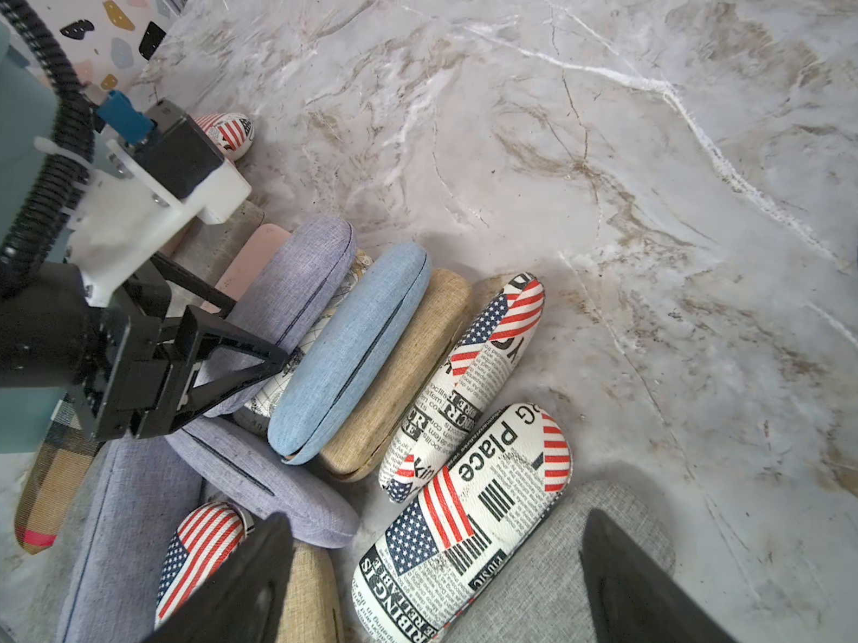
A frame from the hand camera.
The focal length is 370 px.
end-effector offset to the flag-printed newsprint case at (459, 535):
right: 0.5 inches, down: 4.4 inches and forward: 3.0 inches
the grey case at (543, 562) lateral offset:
right: 2.2 inches
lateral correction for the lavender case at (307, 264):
left
